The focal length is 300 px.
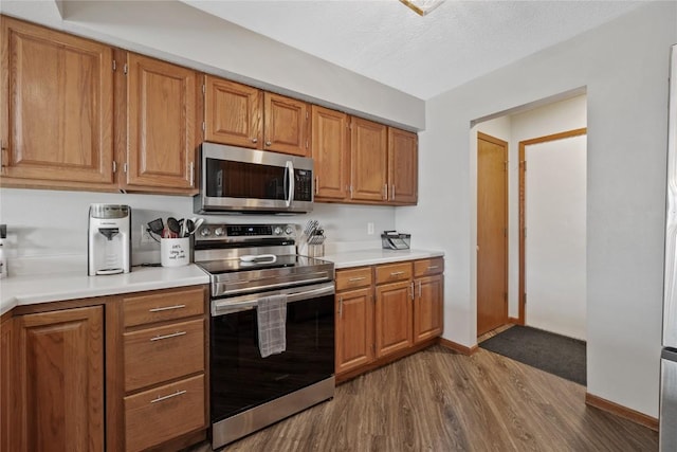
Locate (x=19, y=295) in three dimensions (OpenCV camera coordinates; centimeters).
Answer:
(-126, 28, 118)

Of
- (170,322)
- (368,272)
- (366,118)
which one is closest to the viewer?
(170,322)

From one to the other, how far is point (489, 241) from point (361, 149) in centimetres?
177

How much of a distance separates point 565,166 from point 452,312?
1962mm

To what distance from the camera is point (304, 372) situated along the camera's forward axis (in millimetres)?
1931

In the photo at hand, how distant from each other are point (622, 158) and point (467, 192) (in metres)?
1.05

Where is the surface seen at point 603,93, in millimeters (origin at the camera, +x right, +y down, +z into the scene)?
(1707, -852, 1931)

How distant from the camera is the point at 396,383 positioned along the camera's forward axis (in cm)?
225

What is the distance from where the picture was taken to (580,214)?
3043mm

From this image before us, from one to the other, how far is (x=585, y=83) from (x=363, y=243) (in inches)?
83.3

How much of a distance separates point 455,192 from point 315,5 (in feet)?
6.20

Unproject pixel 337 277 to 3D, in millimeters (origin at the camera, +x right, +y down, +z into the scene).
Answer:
(-4, 373, 2154)

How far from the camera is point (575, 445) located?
5.31 feet

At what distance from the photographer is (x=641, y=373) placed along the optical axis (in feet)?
5.81

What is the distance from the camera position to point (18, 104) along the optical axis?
1447mm

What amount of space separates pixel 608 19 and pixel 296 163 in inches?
86.7

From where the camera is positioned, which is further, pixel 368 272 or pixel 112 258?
pixel 368 272

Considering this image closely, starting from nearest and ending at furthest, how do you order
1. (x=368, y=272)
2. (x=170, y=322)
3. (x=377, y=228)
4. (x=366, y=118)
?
(x=170, y=322), (x=368, y=272), (x=366, y=118), (x=377, y=228)

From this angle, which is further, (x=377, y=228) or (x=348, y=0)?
(x=377, y=228)

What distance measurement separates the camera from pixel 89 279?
1502 mm

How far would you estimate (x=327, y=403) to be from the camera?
2023 mm

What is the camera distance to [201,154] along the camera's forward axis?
188 cm

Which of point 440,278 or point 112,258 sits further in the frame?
point 440,278
